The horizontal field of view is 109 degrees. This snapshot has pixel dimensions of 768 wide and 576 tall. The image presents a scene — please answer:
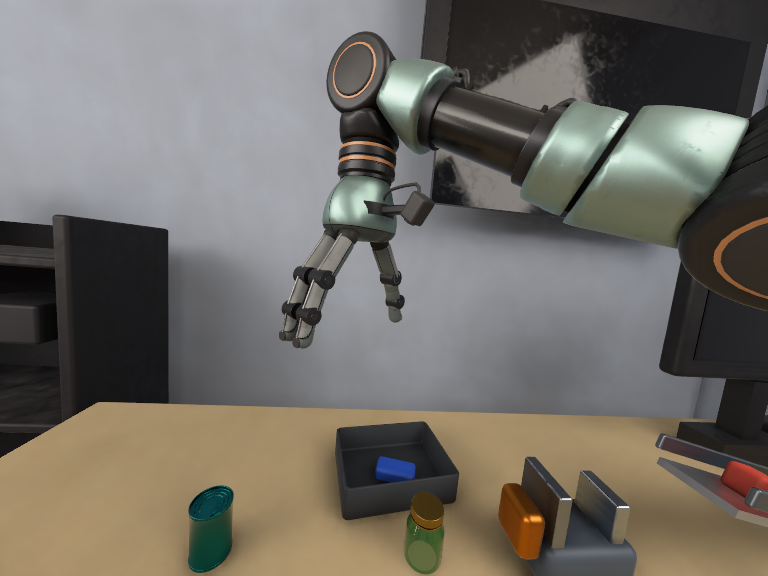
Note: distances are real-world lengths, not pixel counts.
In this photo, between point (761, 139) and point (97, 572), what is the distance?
2.166 ft

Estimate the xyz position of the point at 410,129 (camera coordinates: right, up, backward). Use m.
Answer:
(0.023, 0.137, -0.236)

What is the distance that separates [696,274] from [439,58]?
90.3cm

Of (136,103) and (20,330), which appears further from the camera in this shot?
(136,103)

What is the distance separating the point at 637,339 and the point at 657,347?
0.106 meters

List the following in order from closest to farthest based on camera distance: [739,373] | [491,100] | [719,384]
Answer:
[491,100] → [739,373] → [719,384]

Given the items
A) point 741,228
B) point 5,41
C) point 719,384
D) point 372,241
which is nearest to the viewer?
point 741,228

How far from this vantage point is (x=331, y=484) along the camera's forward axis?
443 millimetres

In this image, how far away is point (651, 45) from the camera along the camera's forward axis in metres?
0.840

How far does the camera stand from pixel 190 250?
3.088 ft

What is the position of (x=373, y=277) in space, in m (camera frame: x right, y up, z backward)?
(-0.039, 0.039, -1.013)

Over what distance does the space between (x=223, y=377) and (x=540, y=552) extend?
1.032 meters

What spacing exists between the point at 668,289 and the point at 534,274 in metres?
0.601

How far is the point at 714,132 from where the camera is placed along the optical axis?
149mm

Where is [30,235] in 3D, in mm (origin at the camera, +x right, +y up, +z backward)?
(-1022, 152, -790)

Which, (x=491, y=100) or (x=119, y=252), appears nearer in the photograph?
(x=491, y=100)

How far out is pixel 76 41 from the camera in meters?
0.838

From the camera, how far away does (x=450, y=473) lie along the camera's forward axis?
1.462 feet

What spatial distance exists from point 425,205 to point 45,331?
0.909 meters

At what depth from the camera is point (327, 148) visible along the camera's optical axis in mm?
944

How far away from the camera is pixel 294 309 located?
24.7cm

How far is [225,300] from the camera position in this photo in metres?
0.972

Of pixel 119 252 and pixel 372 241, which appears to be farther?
pixel 119 252
